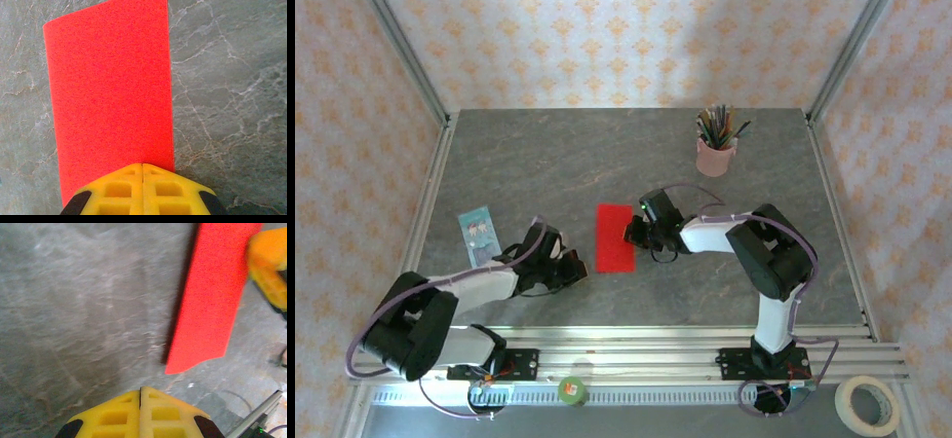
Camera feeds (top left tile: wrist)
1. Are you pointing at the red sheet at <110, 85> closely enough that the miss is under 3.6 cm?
Nope.
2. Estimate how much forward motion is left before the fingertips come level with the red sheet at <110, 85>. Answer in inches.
Around 0.4 in.
